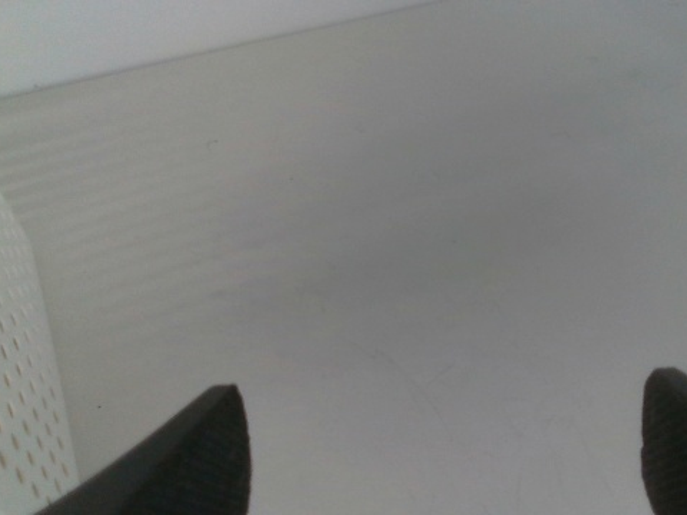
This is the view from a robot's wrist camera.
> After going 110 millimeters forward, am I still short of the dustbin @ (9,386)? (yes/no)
Yes
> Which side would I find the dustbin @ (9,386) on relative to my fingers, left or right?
Left
